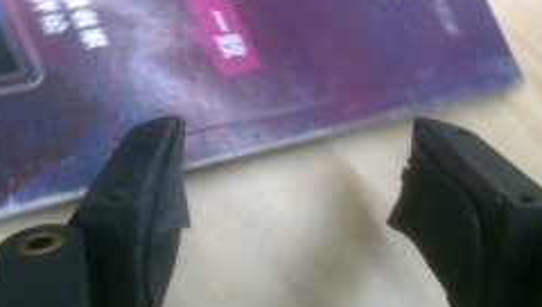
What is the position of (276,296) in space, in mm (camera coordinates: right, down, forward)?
(1, 31, 111)

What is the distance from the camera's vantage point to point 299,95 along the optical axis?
12.2 centimetres

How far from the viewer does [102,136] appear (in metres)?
0.103

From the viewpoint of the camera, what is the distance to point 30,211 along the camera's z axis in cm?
9.7

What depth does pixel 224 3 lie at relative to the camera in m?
0.120

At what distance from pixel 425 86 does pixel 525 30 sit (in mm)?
44

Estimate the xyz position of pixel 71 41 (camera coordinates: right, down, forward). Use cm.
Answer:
(-4.5, -2.5, 10.7)

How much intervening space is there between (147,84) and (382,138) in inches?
2.39

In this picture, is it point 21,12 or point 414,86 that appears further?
point 414,86

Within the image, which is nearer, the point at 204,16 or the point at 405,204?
the point at 405,204

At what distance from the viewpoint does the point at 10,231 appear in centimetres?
9.7

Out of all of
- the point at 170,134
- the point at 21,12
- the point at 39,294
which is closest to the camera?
the point at 39,294

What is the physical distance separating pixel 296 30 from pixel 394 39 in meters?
0.029

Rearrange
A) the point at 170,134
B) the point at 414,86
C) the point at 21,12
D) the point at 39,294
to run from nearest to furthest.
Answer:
the point at 39,294, the point at 170,134, the point at 21,12, the point at 414,86

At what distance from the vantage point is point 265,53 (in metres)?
0.121

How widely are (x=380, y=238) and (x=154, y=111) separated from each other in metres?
0.061

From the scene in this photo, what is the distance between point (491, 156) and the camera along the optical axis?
0.081 metres

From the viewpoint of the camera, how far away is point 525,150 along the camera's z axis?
138mm

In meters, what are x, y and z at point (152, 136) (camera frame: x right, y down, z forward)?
(-0.020, -0.003, 0.083)

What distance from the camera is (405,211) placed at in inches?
3.88

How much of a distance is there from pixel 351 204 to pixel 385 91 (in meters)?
0.032

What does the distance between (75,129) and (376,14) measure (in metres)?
0.085

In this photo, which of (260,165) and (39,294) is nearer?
(39,294)
